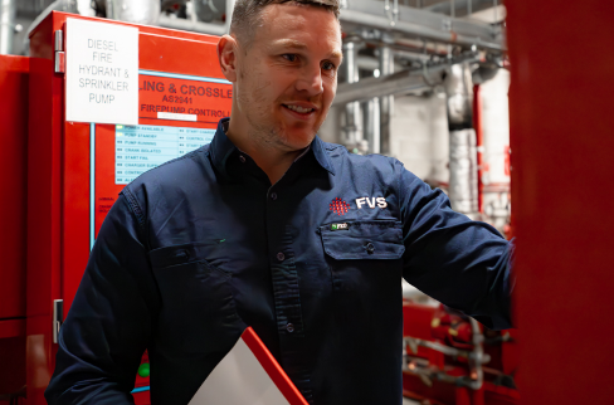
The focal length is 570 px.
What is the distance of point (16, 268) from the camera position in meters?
1.74

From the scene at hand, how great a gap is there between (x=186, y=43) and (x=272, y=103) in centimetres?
73

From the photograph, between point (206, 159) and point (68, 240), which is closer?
point (206, 159)

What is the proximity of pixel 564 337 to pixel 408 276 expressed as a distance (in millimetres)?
828

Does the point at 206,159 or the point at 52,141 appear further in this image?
the point at 52,141

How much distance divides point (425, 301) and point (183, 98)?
3088mm

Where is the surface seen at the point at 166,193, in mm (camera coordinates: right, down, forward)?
(-256, -18, 1063)

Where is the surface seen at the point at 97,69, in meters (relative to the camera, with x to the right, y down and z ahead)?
(-0.55, -0.35, 1.52)

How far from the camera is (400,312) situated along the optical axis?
1.10 meters

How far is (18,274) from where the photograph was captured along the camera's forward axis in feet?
5.72

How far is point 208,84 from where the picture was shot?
1685 mm

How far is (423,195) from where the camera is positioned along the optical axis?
1.15 metres

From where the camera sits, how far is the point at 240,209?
3.45 ft

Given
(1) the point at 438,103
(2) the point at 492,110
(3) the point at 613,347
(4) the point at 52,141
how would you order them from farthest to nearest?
(1) the point at 438,103 → (2) the point at 492,110 → (4) the point at 52,141 → (3) the point at 613,347

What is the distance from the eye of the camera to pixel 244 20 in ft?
3.52

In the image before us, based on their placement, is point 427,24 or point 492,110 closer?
point 427,24

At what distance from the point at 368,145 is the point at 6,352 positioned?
12.1 ft

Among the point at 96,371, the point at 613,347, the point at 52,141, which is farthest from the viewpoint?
the point at 52,141

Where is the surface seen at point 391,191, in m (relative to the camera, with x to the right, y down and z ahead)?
(0.17, -0.02, 1.14)

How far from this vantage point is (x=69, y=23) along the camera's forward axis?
149 cm

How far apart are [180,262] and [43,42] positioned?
96 centimetres

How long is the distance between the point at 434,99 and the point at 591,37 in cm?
661

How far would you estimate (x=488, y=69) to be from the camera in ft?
13.9
